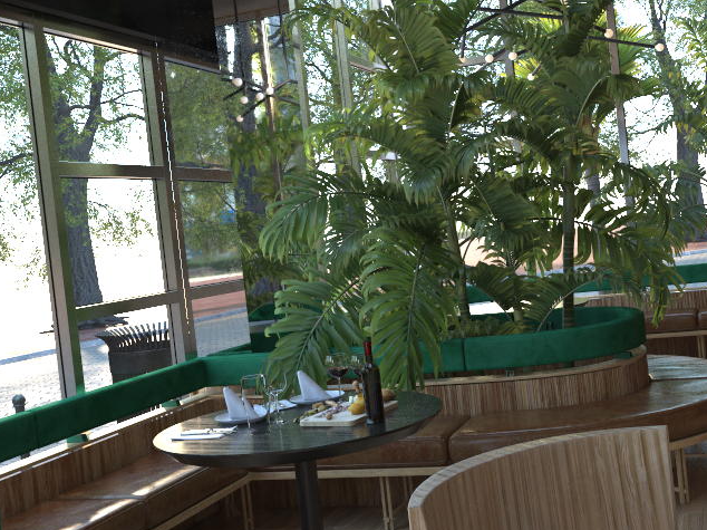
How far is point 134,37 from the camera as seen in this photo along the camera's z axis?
17.9 feet

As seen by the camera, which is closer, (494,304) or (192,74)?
(192,74)

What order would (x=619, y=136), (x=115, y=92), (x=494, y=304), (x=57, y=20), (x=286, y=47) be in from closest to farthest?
(x=57, y=20)
(x=115, y=92)
(x=286, y=47)
(x=494, y=304)
(x=619, y=136)

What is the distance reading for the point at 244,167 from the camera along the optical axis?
5.68 meters

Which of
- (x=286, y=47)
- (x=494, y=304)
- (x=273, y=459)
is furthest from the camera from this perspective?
(x=494, y=304)

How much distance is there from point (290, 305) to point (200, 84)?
1429 millimetres

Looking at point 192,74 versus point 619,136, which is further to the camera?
point 619,136

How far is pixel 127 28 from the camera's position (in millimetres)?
5245

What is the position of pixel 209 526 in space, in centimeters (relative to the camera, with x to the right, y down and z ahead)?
(-75, 136, 526)

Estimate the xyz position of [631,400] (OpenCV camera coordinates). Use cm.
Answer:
(137, 66, 481)

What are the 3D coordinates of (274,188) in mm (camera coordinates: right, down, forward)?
(-472, -466, 6019)

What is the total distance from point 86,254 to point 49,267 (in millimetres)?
288

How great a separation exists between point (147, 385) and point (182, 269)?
879 millimetres

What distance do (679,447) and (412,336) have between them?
4.46 ft

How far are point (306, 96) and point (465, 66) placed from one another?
2.38m

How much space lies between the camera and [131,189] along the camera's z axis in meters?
5.40

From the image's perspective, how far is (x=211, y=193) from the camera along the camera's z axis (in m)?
5.59

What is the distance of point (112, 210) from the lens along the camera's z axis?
523 centimetres

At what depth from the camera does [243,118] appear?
572cm

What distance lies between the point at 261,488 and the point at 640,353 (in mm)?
2180

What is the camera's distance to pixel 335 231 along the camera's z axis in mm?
5289

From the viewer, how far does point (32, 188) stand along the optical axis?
4.68m

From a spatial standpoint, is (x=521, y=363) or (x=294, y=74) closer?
(x=521, y=363)
